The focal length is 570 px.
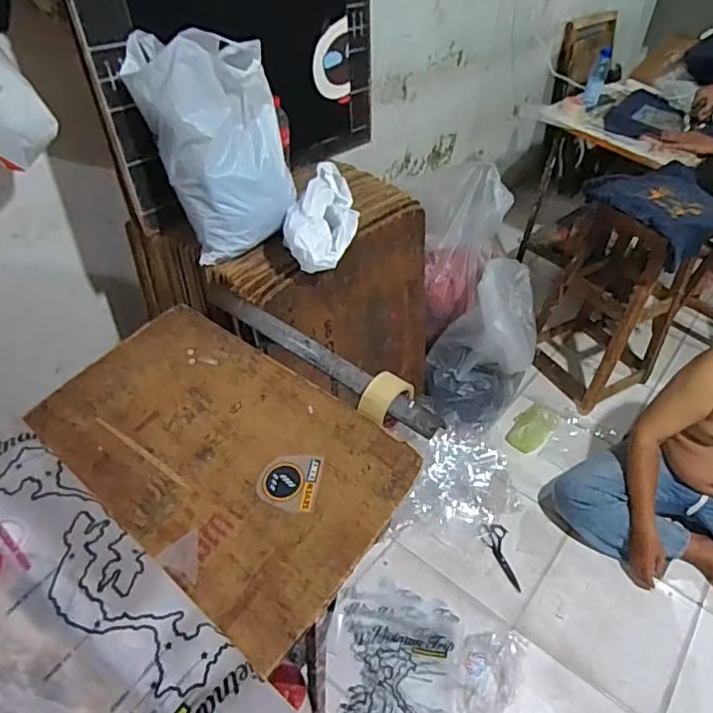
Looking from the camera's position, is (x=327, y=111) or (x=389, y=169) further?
(x=389, y=169)

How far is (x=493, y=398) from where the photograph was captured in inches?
72.28

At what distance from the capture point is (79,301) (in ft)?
5.09

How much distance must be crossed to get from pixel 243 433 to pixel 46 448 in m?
0.27

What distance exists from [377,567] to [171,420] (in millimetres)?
873

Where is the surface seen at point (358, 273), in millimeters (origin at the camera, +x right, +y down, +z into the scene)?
(10, -199, 1379)

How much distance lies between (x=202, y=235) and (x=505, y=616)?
1209 mm

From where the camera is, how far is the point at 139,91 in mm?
1093

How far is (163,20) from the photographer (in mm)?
1154

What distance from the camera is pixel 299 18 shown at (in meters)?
1.40

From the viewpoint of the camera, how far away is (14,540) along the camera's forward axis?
29.84 inches

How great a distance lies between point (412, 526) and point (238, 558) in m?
0.94

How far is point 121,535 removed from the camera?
2.474ft

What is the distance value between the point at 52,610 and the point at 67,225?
102.2 centimetres

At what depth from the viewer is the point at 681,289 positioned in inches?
75.55

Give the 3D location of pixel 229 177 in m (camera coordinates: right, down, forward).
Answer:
(-0.244, -0.348, 1.150)

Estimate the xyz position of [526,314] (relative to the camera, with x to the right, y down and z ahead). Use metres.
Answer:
(0.626, -0.154, 2.039)

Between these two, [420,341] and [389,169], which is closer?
[420,341]

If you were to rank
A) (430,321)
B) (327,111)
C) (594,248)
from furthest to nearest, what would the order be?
(594,248), (430,321), (327,111)

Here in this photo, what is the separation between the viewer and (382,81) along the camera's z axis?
207.5 centimetres

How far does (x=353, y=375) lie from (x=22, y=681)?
56.5 centimetres

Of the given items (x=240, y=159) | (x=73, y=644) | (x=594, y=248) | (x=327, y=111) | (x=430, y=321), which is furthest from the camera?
(x=594, y=248)

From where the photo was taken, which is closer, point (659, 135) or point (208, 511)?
point (208, 511)
